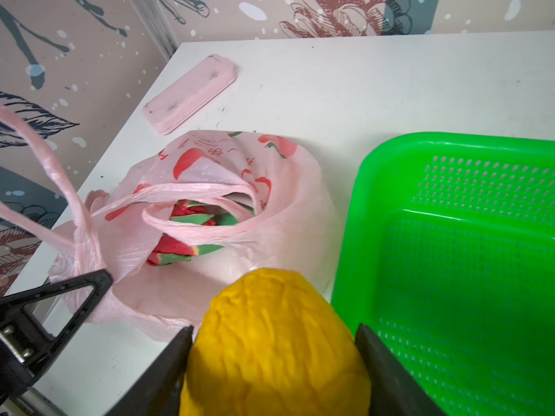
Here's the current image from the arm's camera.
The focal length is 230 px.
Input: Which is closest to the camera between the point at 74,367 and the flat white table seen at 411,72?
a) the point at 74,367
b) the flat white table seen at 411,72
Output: a
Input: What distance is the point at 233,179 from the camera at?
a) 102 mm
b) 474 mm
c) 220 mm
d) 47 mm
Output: c
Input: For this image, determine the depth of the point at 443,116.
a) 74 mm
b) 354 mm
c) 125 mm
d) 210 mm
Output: b
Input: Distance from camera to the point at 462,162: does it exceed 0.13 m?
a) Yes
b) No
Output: a
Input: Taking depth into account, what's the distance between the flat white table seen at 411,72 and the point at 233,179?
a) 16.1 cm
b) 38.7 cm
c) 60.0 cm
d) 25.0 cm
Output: b
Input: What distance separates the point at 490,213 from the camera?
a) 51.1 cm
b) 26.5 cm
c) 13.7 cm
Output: b
